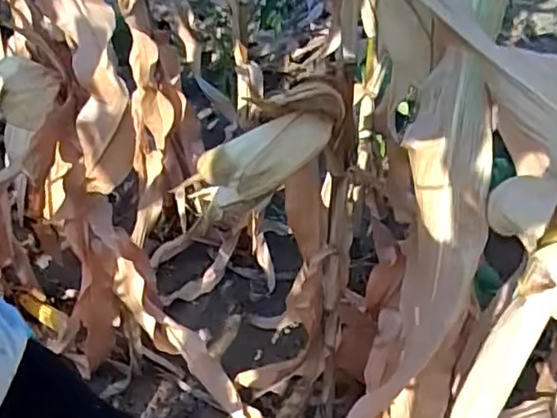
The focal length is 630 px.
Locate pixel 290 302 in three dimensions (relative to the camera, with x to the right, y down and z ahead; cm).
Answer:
(3.4, 27.1, 181.0)

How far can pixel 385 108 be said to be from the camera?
155.9 cm

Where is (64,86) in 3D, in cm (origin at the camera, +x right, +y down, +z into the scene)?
(-38.0, -21.6, 112.7)

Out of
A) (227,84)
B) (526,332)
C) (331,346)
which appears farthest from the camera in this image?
(227,84)

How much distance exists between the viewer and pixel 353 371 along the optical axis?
1316 millimetres

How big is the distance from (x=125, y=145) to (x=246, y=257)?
2.500ft

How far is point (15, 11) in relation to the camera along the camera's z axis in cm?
171.4

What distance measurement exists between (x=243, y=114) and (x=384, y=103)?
38.4 cm

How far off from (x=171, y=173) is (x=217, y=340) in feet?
1.79

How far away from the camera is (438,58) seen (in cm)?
78.6

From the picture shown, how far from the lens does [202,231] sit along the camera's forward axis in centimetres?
187.0

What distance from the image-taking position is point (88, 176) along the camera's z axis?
1067 millimetres

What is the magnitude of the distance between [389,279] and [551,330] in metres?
0.29

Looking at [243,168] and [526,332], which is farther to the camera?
[243,168]

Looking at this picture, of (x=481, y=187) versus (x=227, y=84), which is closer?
(x=481, y=187)

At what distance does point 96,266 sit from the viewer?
55.22 inches

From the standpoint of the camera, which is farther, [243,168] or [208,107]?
[208,107]

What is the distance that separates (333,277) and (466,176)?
39.3cm

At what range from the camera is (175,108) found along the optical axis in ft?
5.73

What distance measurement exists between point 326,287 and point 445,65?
49.9 centimetres

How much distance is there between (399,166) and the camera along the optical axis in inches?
60.94

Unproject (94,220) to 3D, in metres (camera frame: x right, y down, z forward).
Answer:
(-0.351, 0.021, 1.201)

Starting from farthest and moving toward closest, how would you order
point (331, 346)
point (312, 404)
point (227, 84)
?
1. point (227, 84)
2. point (312, 404)
3. point (331, 346)
